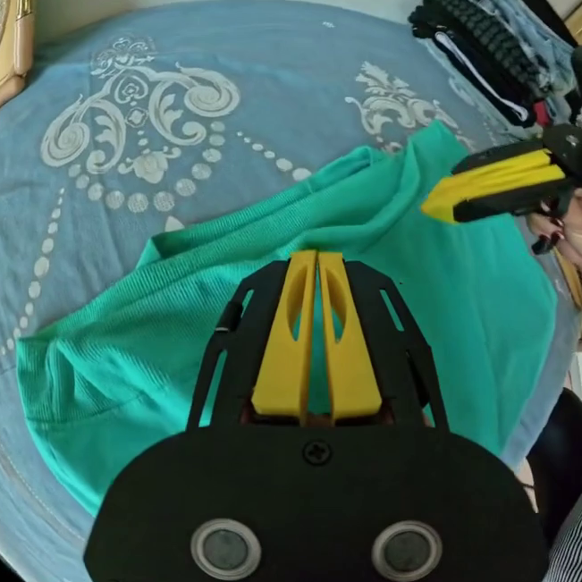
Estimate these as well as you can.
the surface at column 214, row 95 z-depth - 10.7 inches
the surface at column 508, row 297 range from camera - 12.3 inches
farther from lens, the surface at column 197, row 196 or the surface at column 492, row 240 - the surface at column 492, row 240
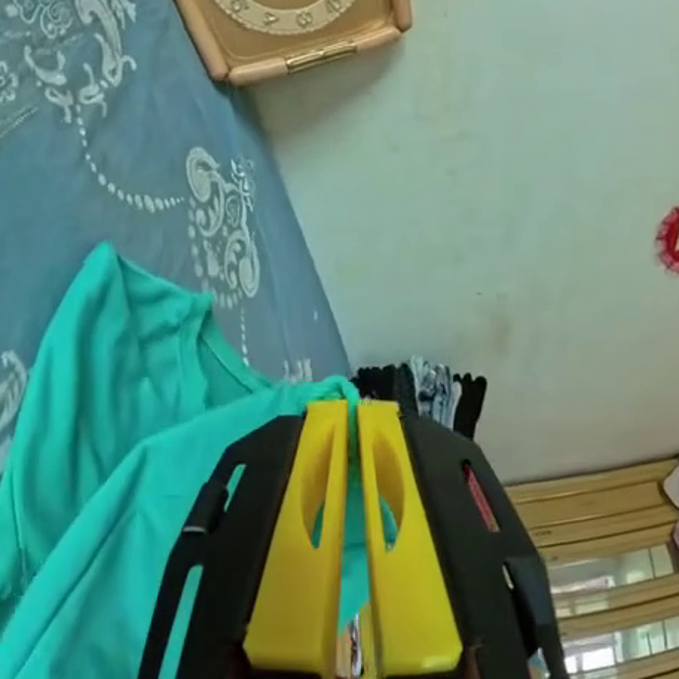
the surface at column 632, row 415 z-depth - 73.2 inches
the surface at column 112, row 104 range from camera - 17.0 inches
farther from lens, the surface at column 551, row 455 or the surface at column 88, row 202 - the surface at column 551, row 455
